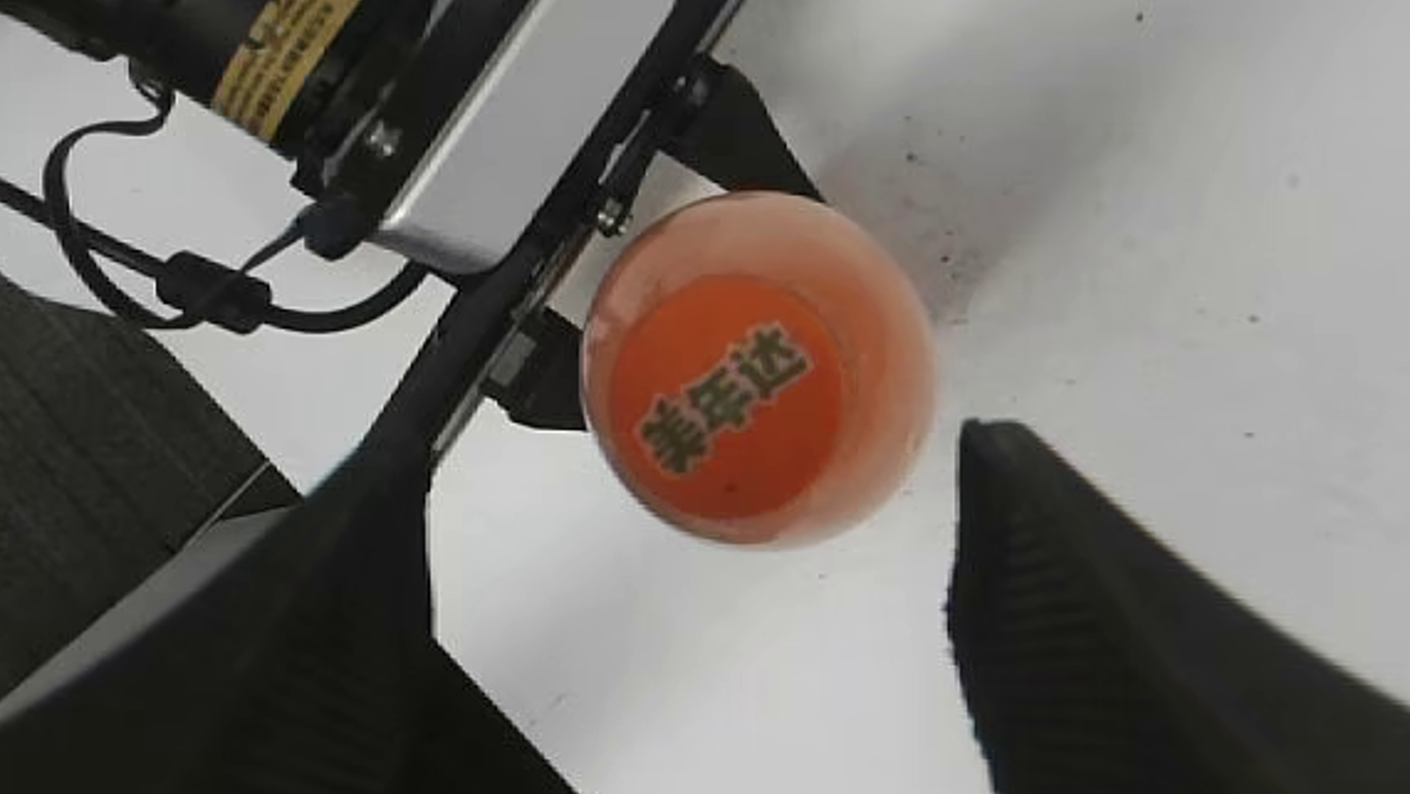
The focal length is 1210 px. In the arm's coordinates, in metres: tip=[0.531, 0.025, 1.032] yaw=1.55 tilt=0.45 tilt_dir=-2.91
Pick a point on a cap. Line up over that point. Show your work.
Cap: pixel (726, 411)
Where the gripper would land: (715, 479)
Offset right in the image ≈ 0.002 m
Offset up in the image ≈ 0.008 m
Image right, in the arm's axes = (cos(yaw), sin(yaw)) = (cos(1.55), sin(1.55)) = (0.021, 1.000)
Image up, in the arm's axes = (-sin(yaw), cos(yaw)) = (-1.000, 0.021)
Move = offset right × image right + offset up × image up = 0.002 × (0.021, 1.000) + 0.008 × (-1.000, 0.021) = (-0.008, 0.002) m
Target = tip + move = (0.531, 0.025) + (-0.008, 0.002) = (0.523, 0.027) m
Distance to move = √((-0.008)² + 0.002²) = 0.008 m
Lined up to begin with (within 0.02 m)? 0.008 < 0.02, so yes
